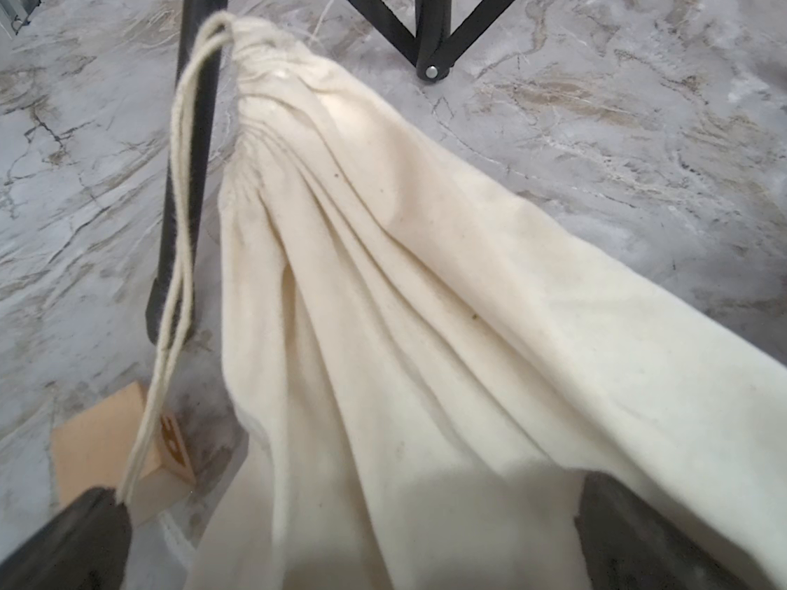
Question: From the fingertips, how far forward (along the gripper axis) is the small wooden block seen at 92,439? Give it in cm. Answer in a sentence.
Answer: In the gripper's forward direction, the gap from the tips to the small wooden block seen at 92,439 measures 4.3 cm.

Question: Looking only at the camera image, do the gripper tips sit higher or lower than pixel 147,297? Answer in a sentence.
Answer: The gripper tips are lower in the camera image.

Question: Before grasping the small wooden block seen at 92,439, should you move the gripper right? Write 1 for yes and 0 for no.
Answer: 0

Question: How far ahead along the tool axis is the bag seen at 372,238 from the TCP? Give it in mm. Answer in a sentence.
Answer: The fingertips would draw level with the bag seen at 372,238 after a forward move of 39 mm.

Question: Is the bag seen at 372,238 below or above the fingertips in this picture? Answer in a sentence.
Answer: In the picture, the bag seen at 372,238 is above the fingertips.

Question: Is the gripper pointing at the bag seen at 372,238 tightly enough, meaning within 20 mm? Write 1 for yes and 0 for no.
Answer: 0

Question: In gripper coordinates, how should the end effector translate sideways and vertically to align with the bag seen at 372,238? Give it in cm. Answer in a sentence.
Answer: Move the gripper 0.5 cm to the right and 3.7 cm up.

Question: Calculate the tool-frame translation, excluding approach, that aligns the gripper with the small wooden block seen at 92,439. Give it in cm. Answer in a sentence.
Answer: The gripper should go 8.2 cm to the left and 3.1 cm down.

